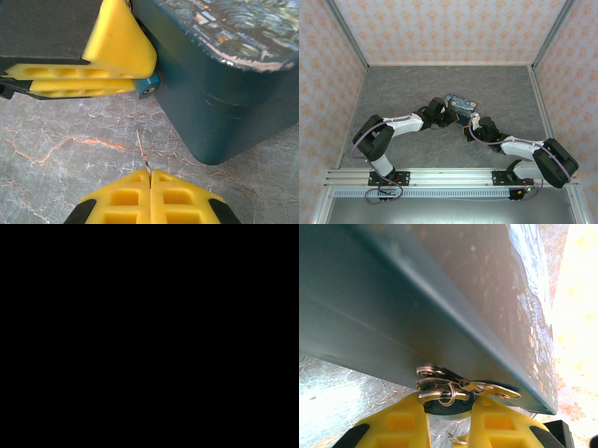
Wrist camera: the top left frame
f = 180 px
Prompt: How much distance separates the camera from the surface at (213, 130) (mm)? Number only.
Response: 79

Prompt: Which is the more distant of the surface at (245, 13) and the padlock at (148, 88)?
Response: padlock at (148, 88)

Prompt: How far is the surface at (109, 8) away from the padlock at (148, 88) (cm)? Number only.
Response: 4.3

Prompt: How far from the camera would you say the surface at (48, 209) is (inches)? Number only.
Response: 6.9

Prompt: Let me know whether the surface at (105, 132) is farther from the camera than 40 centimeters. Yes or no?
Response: No

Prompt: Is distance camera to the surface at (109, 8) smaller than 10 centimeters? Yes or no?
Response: Yes

